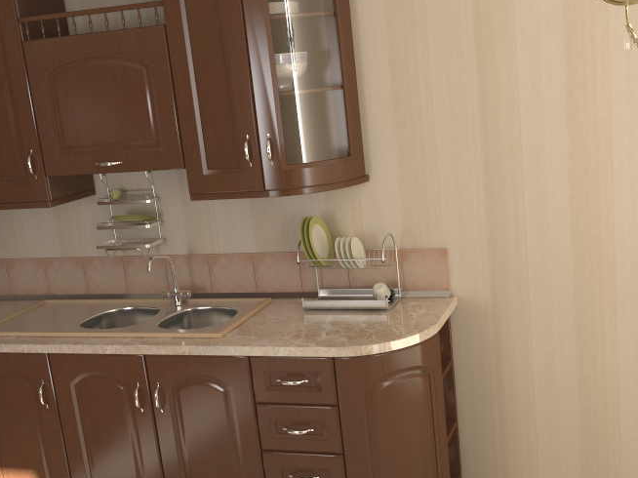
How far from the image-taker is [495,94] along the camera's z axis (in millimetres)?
3054

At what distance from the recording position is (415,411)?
290 cm

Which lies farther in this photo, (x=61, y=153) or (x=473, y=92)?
(x=61, y=153)

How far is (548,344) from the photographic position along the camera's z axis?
10.4 ft

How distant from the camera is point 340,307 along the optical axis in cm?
322

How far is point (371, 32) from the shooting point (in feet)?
10.4

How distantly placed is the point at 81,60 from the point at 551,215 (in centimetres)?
181

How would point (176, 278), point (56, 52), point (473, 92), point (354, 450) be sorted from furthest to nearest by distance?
point (176, 278) > point (56, 52) > point (473, 92) > point (354, 450)

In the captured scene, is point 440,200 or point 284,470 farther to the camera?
point 440,200

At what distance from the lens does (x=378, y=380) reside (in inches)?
112

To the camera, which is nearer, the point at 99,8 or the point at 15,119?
the point at 99,8

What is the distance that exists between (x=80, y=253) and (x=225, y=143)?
105 centimetres

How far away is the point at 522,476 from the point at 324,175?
4.65 feet

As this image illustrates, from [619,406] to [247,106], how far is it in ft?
5.73

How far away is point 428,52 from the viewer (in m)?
3.10

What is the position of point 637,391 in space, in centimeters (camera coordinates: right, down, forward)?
(117, 56, 310)

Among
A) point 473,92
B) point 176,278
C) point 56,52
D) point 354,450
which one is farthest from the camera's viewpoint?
point 176,278

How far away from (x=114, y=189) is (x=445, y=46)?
1.52m

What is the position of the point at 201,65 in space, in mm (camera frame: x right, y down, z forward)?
(-412, -609, 3103)

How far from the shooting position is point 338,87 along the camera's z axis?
311cm

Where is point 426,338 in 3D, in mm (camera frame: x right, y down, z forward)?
(364, 334, 2897)

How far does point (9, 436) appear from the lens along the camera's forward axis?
3399 millimetres

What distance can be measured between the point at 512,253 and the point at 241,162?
104cm
